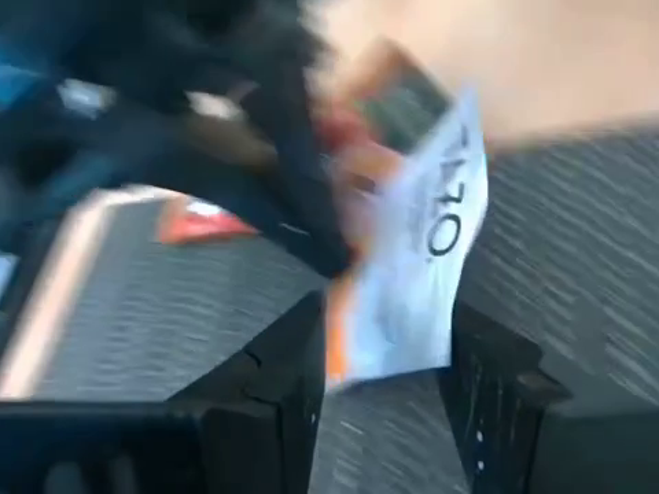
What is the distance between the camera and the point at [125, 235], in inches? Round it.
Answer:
About 10 inches from the camera.
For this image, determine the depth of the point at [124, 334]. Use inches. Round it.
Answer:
It's 9 inches away.
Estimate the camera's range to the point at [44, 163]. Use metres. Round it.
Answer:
I'd say 0.14 metres.
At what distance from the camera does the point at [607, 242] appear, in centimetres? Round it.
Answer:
About 12 centimetres.
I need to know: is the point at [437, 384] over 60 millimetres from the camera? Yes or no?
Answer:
yes
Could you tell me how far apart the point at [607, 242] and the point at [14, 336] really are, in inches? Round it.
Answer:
About 12 inches.
